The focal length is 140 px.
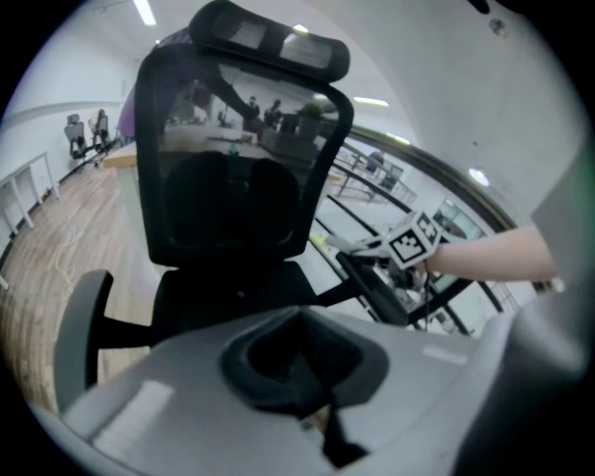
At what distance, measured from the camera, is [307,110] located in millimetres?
261

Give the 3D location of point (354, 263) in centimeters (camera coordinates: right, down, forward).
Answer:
(14.5, 6.4, 34.0)

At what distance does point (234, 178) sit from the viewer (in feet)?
0.900

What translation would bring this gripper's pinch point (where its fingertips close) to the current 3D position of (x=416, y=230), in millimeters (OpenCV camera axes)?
(181, -67, 74)

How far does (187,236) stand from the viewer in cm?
27.9

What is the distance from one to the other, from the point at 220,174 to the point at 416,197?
6046mm

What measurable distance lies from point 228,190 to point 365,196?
327.7cm

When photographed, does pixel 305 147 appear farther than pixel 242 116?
Yes

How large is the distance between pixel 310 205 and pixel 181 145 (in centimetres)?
33.9

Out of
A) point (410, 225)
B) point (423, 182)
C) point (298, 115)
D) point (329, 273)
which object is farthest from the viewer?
point (423, 182)

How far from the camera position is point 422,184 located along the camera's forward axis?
3844mm

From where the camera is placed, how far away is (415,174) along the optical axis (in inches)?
148.64

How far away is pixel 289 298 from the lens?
413 mm

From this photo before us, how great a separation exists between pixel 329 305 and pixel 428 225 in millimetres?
359

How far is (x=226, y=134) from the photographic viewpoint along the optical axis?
223 mm

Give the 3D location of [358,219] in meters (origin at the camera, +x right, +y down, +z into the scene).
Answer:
(0.308, -0.096, 0.675)

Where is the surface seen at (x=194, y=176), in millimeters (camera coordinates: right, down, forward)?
(-209, -127, 231)

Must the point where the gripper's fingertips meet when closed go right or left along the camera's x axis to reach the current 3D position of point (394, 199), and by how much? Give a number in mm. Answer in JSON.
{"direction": "right", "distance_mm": 397}

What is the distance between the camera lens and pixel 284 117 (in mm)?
253

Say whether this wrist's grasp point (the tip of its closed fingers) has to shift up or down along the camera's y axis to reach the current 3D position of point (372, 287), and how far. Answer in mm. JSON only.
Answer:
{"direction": "down", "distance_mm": 63}

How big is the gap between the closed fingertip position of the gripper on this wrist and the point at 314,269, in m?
0.808

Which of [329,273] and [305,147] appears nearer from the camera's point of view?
[305,147]

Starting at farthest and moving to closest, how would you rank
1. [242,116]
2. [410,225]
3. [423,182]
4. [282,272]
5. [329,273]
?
1. [423,182]
2. [329,273]
3. [282,272]
4. [242,116]
5. [410,225]

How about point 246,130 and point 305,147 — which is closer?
point 246,130

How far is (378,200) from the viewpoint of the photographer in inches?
129.00

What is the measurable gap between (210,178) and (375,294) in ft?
1.446

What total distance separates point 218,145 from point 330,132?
275 mm
